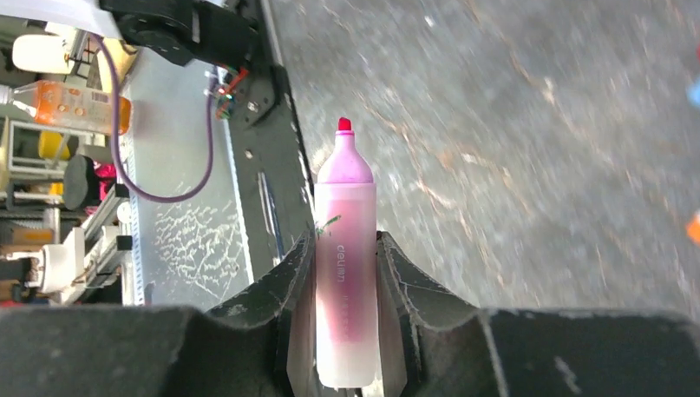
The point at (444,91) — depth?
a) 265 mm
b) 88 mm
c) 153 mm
a
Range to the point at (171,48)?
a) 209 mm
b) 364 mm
b
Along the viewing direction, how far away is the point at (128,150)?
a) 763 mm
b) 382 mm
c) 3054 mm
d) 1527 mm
a
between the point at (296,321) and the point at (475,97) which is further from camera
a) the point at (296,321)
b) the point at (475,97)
b
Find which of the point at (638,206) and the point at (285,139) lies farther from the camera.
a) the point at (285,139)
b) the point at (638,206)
a
